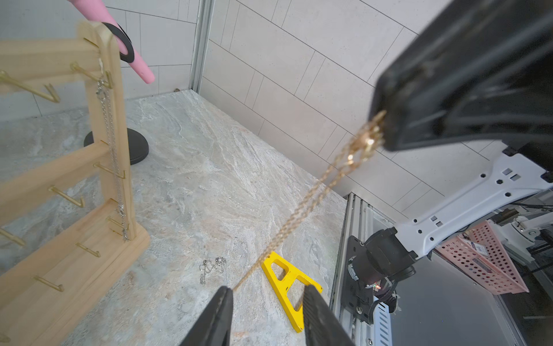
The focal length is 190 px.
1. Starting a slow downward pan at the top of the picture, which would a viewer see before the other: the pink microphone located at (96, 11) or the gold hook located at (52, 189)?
the pink microphone
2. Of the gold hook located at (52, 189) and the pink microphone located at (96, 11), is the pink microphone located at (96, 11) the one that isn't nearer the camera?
yes
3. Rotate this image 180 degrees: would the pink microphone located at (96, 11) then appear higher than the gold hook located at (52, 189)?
no
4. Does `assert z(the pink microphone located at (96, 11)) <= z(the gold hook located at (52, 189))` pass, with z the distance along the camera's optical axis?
no
